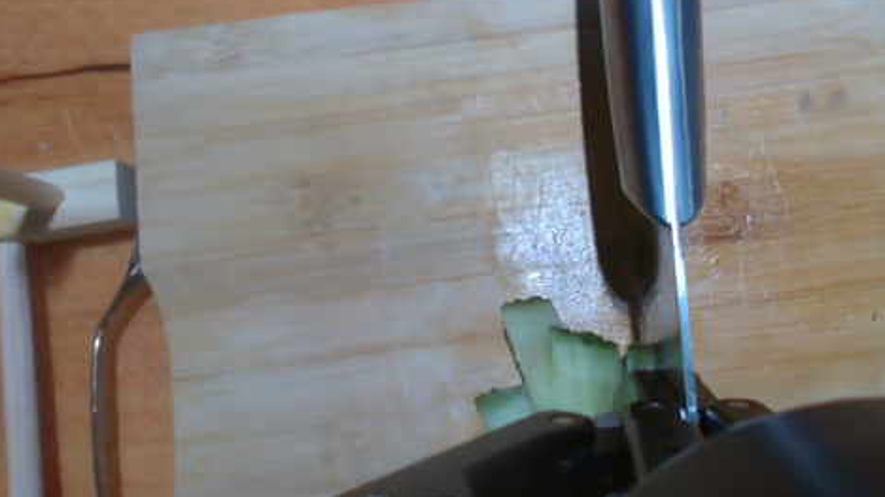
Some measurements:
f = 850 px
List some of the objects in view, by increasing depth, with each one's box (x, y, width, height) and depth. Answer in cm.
- green cucumber slice: [548, 329, 76, 87], 24.6 cm
- green cucumber slice: [475, 386, 60, 45], 25.3 cm
- green cucumber slice: [501, 299, 59, 111], 25.8 cm

